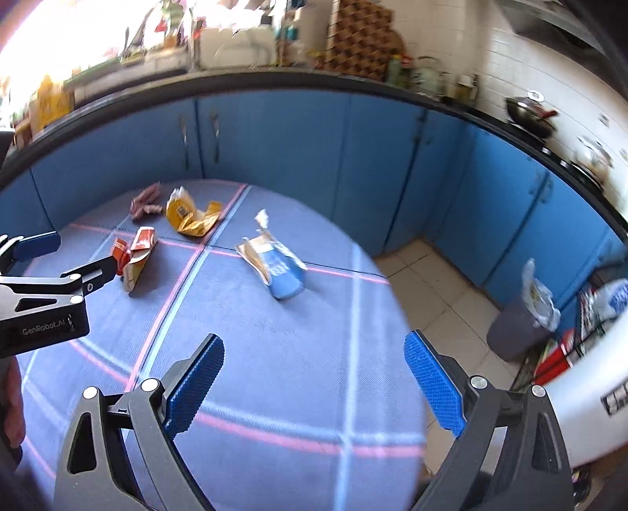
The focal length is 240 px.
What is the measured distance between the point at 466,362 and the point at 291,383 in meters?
0.962

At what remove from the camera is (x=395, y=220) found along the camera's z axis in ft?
3.308

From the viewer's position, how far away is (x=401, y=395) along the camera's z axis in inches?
6.25

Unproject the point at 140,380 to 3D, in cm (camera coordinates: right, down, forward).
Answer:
(-13.9, 9.1, 14.0)

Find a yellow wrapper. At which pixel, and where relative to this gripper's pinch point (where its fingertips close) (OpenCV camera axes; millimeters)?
[190,216], offset (-150, -97, 132)

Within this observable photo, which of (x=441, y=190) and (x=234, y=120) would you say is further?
(x=441, y=190)

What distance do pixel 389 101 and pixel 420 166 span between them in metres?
0.363

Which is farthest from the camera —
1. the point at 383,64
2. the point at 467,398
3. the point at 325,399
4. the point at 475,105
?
the point at 475,105

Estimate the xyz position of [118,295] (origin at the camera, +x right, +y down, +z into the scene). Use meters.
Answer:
(-0.204, 0.030, 0.190)

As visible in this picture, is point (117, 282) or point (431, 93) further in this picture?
point (431, 93)

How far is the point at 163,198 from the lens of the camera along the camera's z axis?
1.034 ft

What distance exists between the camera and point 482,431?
43 millimetres

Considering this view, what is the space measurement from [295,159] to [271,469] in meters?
0.586

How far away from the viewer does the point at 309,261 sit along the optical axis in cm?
24.9

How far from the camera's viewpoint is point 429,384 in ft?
0.270

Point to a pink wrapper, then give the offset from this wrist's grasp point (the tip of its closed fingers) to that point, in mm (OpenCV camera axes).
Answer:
(145, 204), offset (-252, -129, 159)

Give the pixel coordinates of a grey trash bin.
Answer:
(518, 326)

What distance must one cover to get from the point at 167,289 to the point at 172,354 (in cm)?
7.1

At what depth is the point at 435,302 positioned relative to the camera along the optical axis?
1.013 metres

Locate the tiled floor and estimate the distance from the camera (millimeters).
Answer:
(424, 275), 1127 millimeters

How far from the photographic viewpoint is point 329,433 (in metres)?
0.137
